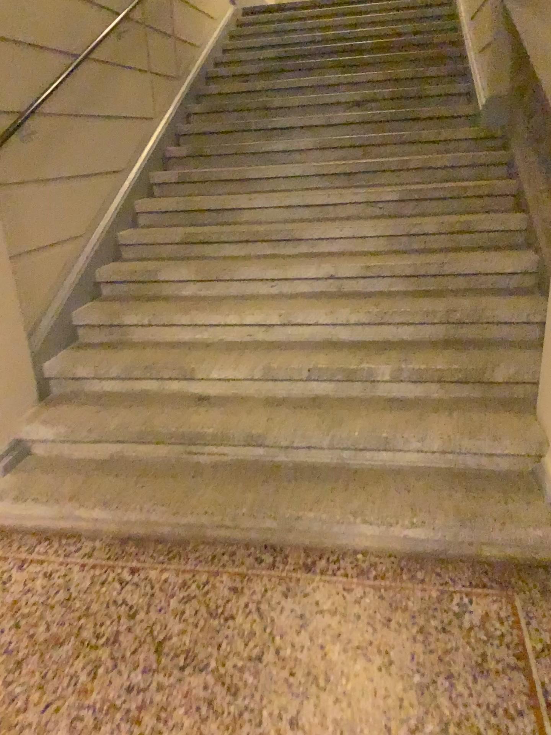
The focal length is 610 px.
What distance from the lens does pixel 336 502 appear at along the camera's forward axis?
2.20m

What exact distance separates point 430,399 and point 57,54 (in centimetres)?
252

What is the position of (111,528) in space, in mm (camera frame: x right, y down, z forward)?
(-600, 624, 2248)

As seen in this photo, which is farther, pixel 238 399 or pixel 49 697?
pixel 238 399

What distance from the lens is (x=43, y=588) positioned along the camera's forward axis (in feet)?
6.84

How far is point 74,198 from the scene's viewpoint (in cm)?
326

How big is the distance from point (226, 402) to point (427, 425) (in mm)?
855

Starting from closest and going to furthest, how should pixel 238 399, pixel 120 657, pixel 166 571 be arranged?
1. pixel 120 657
2. pixel 166 571
3. pixel 238 399

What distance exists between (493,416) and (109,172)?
2.62 metres

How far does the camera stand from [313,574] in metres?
2.08

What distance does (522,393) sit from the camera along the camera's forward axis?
2490mm

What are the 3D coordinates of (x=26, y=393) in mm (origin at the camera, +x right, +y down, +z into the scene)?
(-1141, 156, 2795)

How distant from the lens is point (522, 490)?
7.12ft

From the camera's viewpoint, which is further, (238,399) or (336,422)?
(238,399)

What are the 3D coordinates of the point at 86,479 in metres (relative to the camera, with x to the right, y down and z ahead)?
(-0.76, 0.49, 2.46)

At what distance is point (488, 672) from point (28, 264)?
8.15 ft

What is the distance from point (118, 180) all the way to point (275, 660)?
2979 mm

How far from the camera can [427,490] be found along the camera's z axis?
2.21 meters

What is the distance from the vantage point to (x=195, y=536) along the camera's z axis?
86.8 inches

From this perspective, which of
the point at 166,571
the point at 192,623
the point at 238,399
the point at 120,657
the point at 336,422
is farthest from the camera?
the point at 238,399

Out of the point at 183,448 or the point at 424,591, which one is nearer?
the point at 424,591

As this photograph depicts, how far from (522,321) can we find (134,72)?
2.99m

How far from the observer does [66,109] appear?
10.4ft
